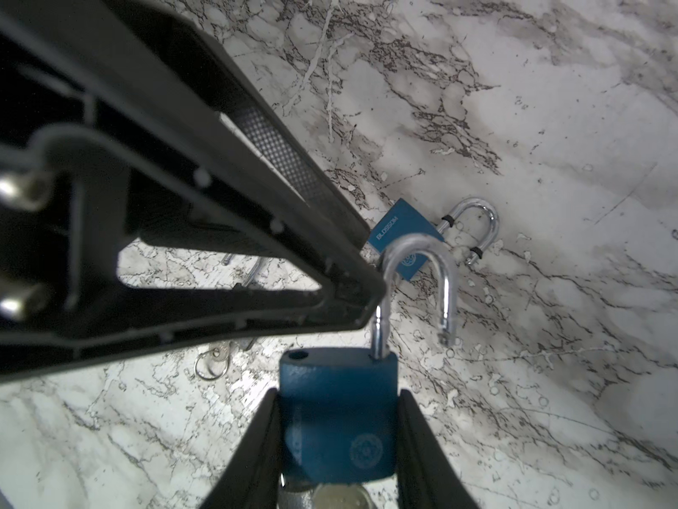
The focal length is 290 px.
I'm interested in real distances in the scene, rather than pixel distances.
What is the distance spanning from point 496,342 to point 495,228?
6.7cm

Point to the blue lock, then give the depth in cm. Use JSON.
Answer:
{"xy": [336, 414], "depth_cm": 8.3}

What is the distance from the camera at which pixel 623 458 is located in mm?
167

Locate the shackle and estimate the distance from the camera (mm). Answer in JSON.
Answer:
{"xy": [418, 264], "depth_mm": 176}

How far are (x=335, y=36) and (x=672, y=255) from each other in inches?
10.22

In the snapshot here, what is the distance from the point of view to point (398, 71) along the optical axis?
0.198 m

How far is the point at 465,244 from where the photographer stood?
0.184 meters

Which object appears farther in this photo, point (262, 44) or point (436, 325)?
point (262, 44)

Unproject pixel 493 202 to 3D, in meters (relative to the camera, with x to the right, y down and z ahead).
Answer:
(0.102, -0.032, 0.185)

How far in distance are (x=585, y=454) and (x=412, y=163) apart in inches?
7.70

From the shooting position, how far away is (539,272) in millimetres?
178

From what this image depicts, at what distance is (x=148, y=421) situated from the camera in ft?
0.656

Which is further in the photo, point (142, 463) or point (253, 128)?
point (142, 463)

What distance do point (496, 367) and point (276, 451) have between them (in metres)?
0.158

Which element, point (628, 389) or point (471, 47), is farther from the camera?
point (471, 47)

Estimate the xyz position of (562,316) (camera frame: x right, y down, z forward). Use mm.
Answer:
(139, 36, 175)

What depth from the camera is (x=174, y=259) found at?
20.6 cm

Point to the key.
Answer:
(340, 497)

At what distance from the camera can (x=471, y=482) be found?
175mm

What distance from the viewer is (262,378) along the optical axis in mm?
193
